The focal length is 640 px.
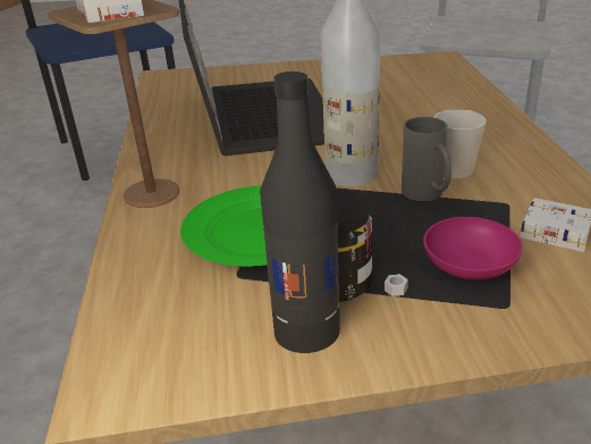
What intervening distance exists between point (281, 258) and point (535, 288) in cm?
34.3

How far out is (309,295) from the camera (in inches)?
26.42

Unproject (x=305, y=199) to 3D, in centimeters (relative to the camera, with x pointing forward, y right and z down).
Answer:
(61.5, 1.0, -2.2)

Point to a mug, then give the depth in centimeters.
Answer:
[424, 159], 94.0 centimeters

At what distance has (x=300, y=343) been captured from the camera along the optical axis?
706mm

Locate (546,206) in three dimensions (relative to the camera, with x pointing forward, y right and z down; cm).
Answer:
(89.8, 36.1, -2.3)

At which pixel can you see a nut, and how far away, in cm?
(396,285), 77.9 cm

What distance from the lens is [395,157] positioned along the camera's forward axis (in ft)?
3.665

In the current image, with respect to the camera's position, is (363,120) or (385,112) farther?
(385,112)

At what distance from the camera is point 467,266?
820mm

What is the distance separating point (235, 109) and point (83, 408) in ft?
2.494

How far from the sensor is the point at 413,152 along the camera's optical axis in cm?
94.3

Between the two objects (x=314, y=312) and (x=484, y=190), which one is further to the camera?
(x=484, y=190)

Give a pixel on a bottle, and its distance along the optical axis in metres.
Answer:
(351, 88), 0.949 metres

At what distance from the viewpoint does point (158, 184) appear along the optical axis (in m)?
1.057

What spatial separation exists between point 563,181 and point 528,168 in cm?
6.6

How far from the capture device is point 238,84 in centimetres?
142.9

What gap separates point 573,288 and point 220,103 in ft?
2.675

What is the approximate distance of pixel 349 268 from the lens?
0.751m
